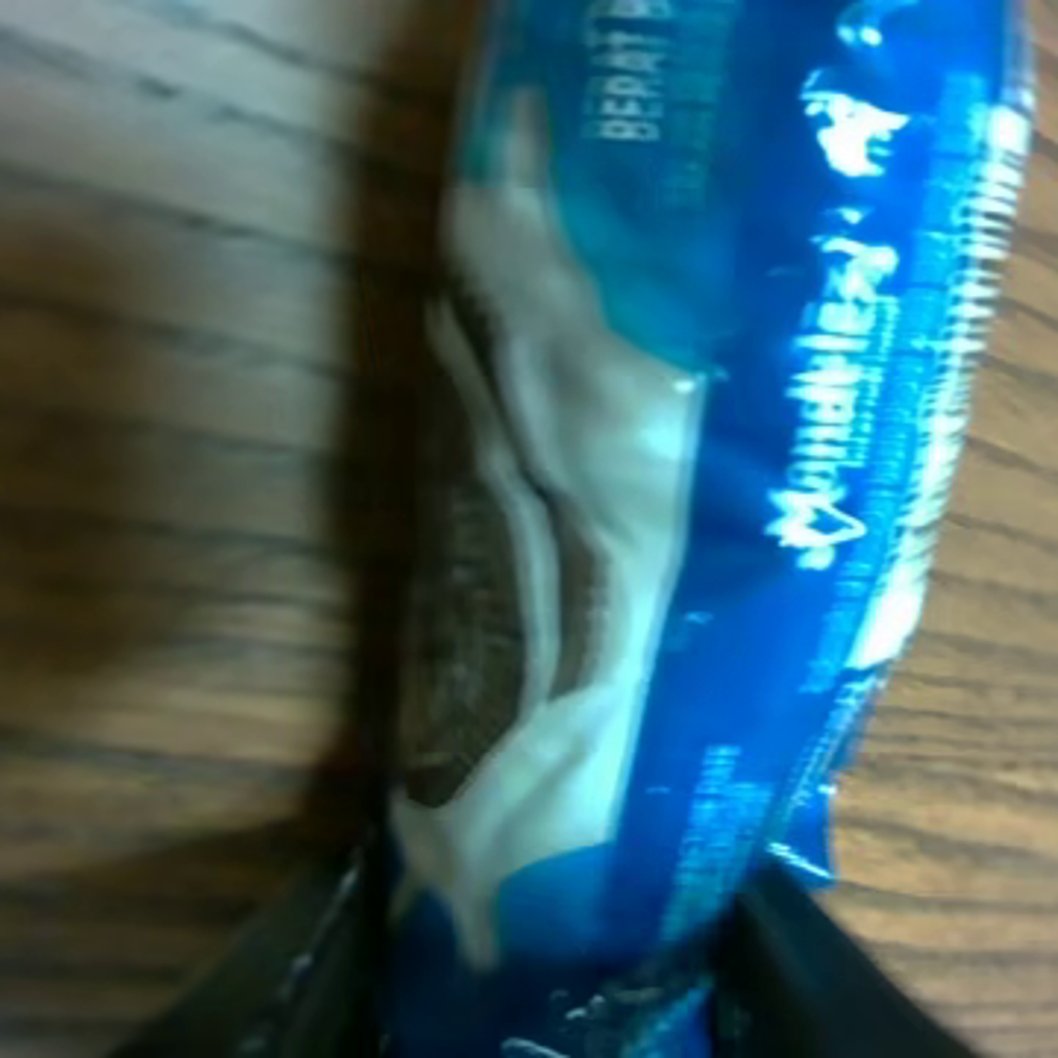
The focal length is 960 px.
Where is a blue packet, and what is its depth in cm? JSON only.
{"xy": [739, 160], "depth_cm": 5.9}
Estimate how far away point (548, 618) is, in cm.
6.7
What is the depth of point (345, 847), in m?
0.085
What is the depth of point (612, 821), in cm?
6.9
